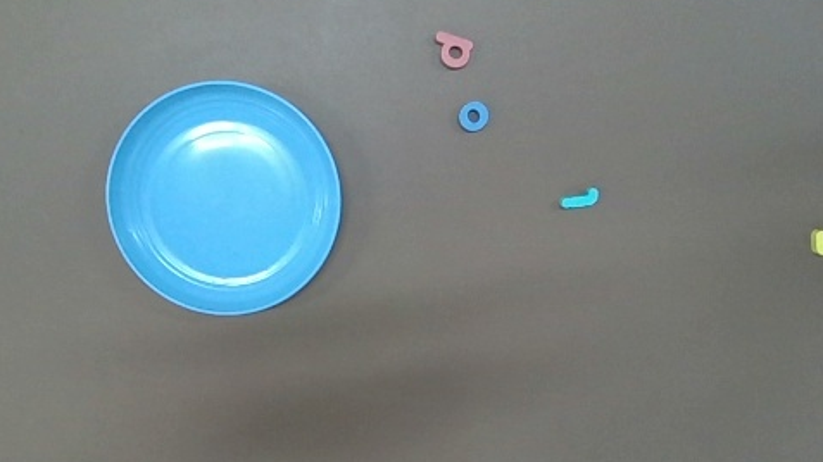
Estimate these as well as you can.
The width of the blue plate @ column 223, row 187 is 197 mm.
